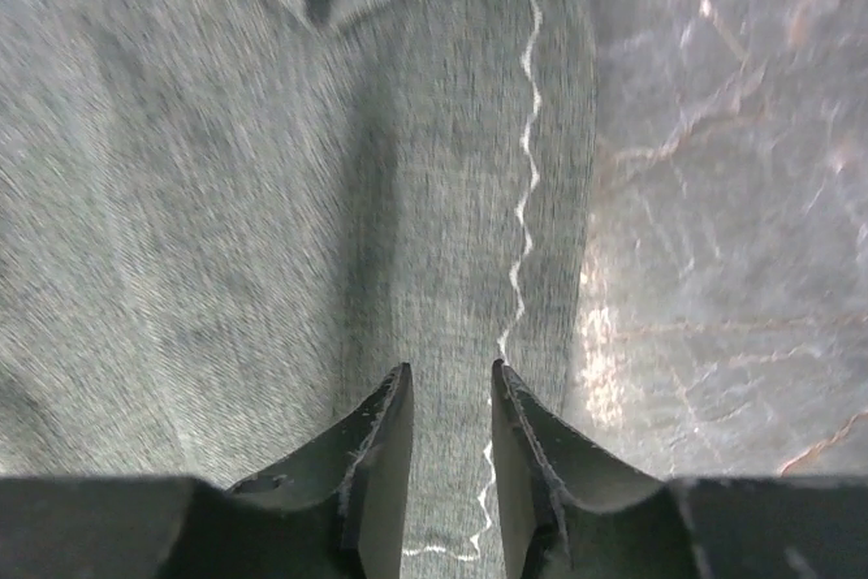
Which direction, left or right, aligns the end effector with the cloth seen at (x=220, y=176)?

left

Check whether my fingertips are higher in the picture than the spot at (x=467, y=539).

yes

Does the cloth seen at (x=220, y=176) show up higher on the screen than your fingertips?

yes

